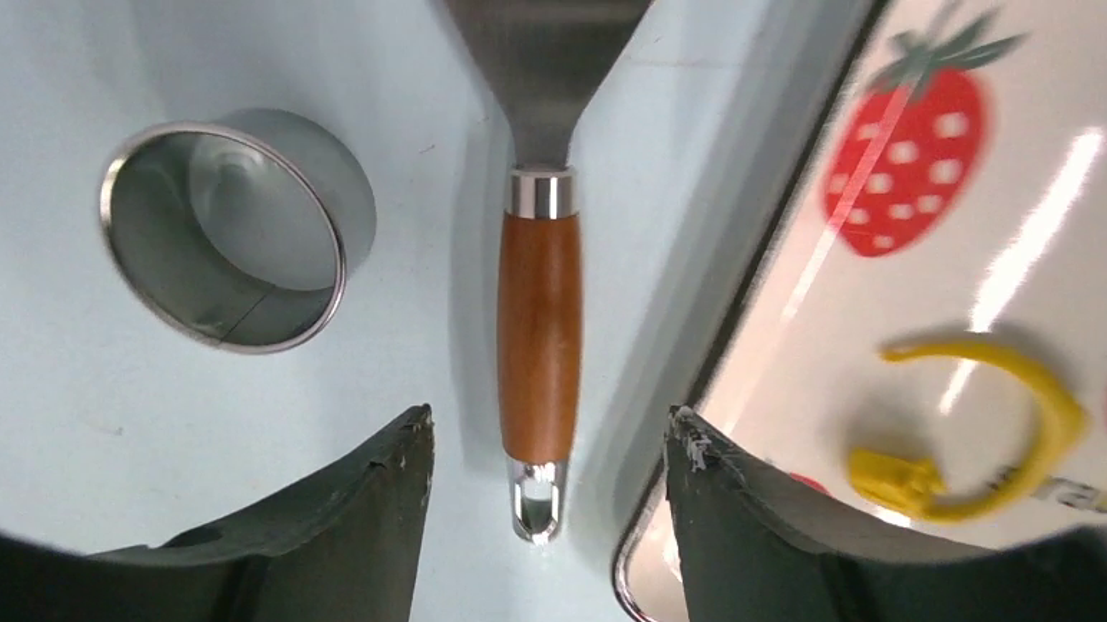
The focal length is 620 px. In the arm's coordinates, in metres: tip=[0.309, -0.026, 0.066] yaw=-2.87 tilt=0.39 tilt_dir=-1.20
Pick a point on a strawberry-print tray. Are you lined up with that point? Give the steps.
Strawberry-print tray: at (967, 228)
Spot straight below the gripper: (554, 360)
Gap right in the picture: about 0.117 m
Gap up in the picture: about 0.034 m
Picture right, in the arm's axes = (cos(yaw), sin(yaw)) = (cos(-2.87), sin(-2.87)) = (-0.963, -0.268)
Picture up, in the arm's axes = (-sin(yaw), cos(yaw)) = (0.268, -0.963)
Move = gap right * picture right + gap up * picture up = 0.117 * (-0.963, -0.268) + 0.034 * (0.268, -0.963) = (-0.104, -0.064) m
Target = tip + move = (0.309, -0.026) + (-0.104, -0.064) = (0.205, -0.090) m
Length of the move = sqrt((-0.104)^2 + (-0.064)^2) = 0.122 m
Lined up (within 0.02 m)? 0.122 >= 0.02, so no
